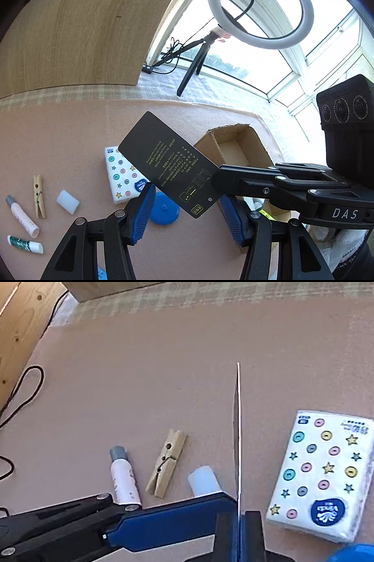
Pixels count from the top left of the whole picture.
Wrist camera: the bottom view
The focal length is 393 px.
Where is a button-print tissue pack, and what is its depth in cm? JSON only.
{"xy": [326, 478], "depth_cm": 22.5}
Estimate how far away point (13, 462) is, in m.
0.49
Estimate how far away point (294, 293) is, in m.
0.35
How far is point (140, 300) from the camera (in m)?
0.49
